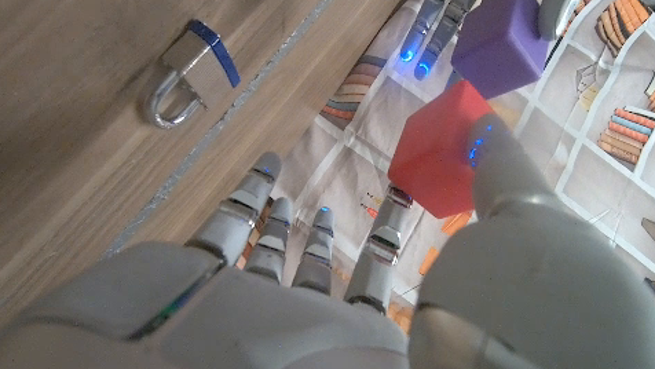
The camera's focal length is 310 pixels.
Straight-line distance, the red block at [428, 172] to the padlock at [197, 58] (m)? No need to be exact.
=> That's roughly 0.19 m.
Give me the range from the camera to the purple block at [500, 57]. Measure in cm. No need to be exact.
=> Close to 18 cm.
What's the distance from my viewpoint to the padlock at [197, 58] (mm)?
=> Roughly 217 mm.
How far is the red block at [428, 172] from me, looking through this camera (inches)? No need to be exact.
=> Approximately 5 in.
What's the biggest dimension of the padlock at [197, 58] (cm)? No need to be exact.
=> My estimate is 7 cm.
